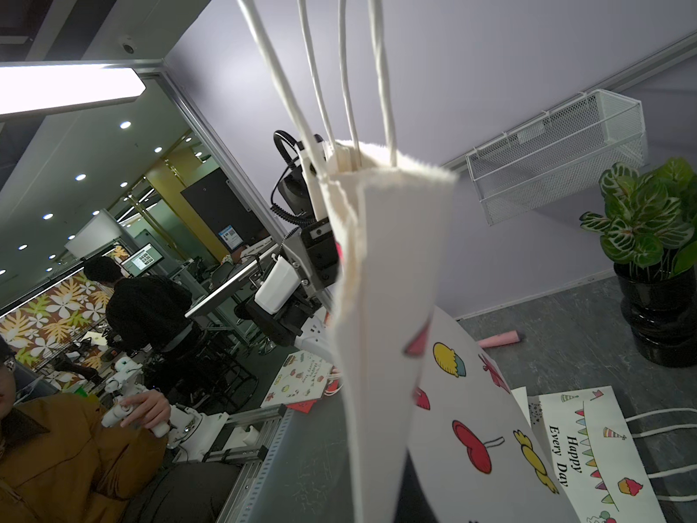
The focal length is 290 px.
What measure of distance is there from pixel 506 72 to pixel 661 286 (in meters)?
0.442

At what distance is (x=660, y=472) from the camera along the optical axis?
367 mm

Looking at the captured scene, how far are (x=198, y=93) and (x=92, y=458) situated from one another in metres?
0.966

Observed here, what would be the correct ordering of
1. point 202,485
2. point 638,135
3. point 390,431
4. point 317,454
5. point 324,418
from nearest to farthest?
point 390,431 < point 202,485 < point 638,135 < point 317,454 < point 324,418

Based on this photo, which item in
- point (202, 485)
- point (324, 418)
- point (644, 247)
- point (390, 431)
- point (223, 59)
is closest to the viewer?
point (390, 431)

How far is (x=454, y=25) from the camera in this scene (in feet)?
1.777

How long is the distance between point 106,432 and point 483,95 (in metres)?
1.298

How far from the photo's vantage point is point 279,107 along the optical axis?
731mm

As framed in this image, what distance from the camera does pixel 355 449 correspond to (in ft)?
0.209

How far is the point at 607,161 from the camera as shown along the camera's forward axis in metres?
0.443

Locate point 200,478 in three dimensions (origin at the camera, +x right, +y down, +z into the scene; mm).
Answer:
(-36, 50, 77)

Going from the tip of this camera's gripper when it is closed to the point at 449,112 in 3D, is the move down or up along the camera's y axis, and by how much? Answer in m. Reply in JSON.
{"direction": "up", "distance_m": 0.354}

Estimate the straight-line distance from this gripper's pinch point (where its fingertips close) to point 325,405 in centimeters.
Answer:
87.1

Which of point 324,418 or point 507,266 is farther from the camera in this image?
point 324,418

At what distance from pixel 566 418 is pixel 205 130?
1.001 meters

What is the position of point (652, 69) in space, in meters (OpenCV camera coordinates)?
(0.547, -0.322, 0.472)

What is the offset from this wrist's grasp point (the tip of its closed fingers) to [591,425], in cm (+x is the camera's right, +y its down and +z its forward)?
(38.9, 20.1, 35.4)

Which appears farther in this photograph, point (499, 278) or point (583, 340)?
point (499, 278)

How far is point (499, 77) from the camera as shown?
22.03 inches

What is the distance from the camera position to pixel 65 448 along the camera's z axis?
86.5cm

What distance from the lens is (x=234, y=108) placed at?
76.6 cm

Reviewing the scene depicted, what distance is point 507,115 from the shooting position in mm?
588

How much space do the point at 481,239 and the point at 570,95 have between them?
0.330 m

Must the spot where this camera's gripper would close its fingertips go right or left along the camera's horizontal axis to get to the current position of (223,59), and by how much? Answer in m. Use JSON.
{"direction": "left", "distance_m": 0.301}

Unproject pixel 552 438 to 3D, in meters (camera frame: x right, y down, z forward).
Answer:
(0.348, 0.280, 0.476)

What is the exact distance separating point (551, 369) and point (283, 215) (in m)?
0.587
